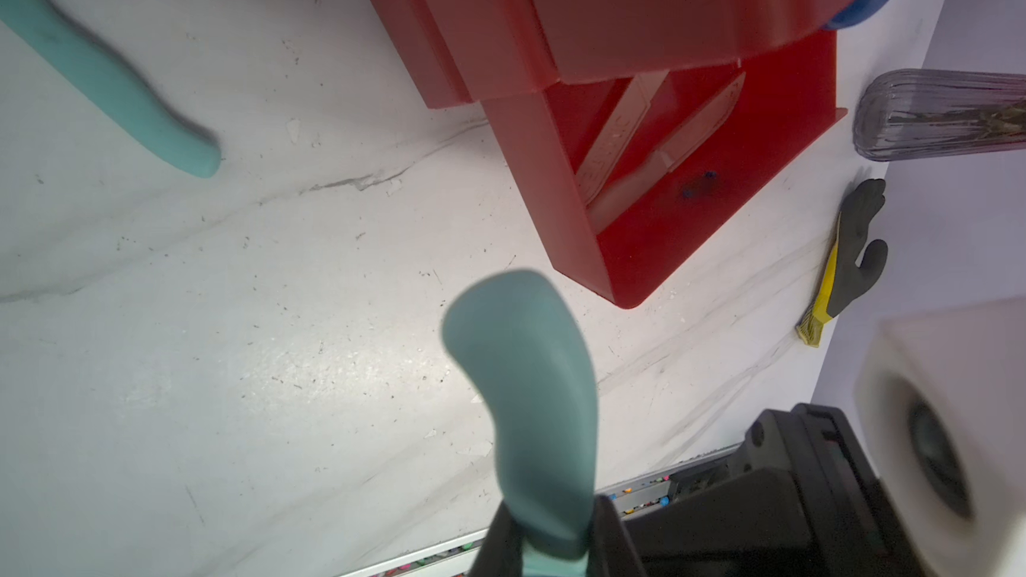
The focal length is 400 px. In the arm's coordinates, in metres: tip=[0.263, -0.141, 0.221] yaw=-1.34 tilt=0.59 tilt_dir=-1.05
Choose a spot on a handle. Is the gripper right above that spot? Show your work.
Handle: pixel (523, 386)
Spot straight below the gripper: (561, 518)
Gap right in the image: about -0.011 m
Gap up in the image: about 0.040 m
Image right, in the arm's axes = (cos(yaw), sin(yaw)) = (cos(-1.34), sin(-1.34)) = (0.229, -0.973)
Image up, in the arm's axes = (-sin(yaw), cos(yaw)) = (0.973, 0.229)
Move = gap right * image right + gap up * image up = -0.011 * (0.229, -0.973) + 0.040 * (0.973, 0.229) = (0.036, 0.020) m
Target = tip + move = (0.263, -0.141) + (0.036, 0.020) = (0.299, -0.121) m
Distance to move = sqrt(0.036^2 + 0.020^2) = 0.041 m
Lined up (within 0.02 m)? 0.041 >= 0.02, so no
